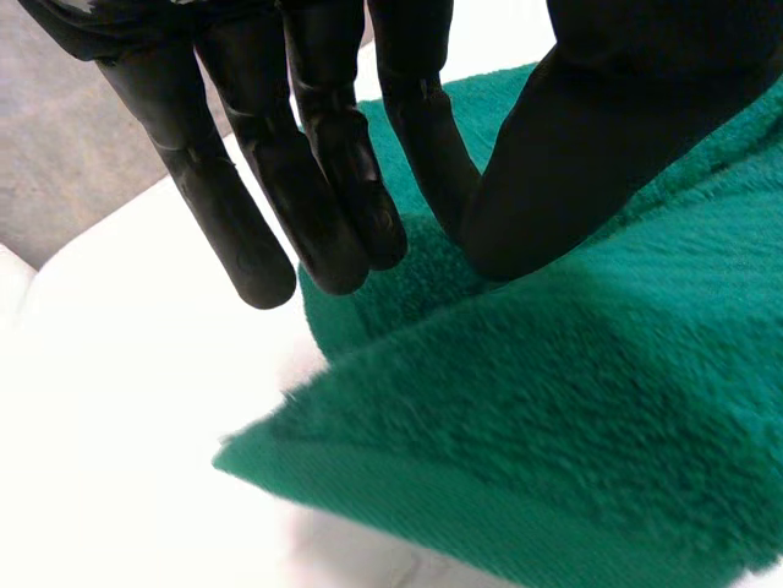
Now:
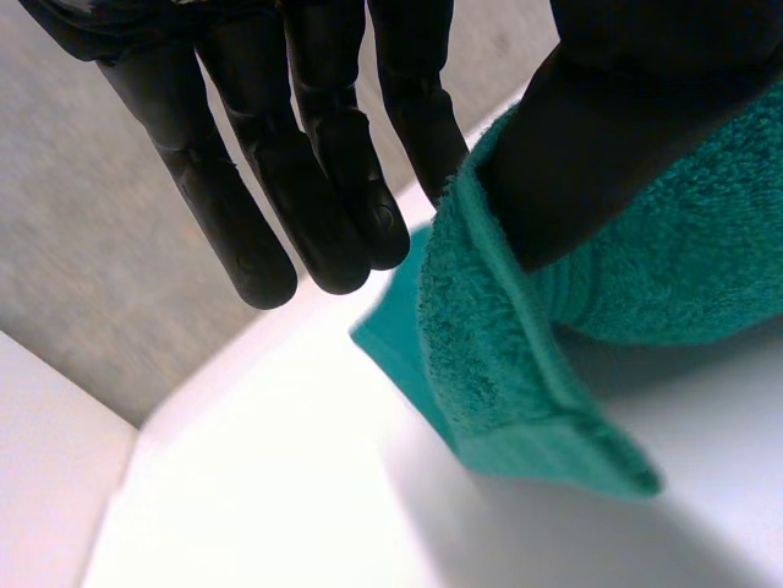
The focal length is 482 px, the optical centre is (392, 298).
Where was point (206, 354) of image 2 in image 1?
[126, 192]
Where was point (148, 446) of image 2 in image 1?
[49, 287]
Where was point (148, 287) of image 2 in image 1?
[52, 91]
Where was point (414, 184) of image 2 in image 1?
hidden
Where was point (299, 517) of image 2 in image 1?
[254, 365]
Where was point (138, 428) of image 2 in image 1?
[38, 270]
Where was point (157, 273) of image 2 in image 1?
[65, 75]
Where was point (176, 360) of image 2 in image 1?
[88, 194]
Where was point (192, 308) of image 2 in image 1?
[112, 130]
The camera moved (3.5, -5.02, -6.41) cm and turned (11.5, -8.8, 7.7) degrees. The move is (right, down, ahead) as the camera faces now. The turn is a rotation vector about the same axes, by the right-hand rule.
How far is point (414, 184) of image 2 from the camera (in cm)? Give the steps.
Same point in image 1: hidden, so can't triangulate
Depth by eye ≈ 71.8 cm
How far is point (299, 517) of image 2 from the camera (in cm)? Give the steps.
Same point in image 1: (254, 365)
Lens distortion: small
Without the rotation = (254, 365) rotated by (-11.5, 8.8, -7.7) degrees = (343, 478)
Shift in x = 343 − 299 = 44 px
Pixels from centre = 343 − 392 = -49 px
Depth = (focal length × move right − pixels from centre × move ahead) / shift = (482 × 3.5 − (-49) × (-6.41)) / 44 = (1687 − 314.09) / 44 = 1372.91 / 44 = 31.2 cm
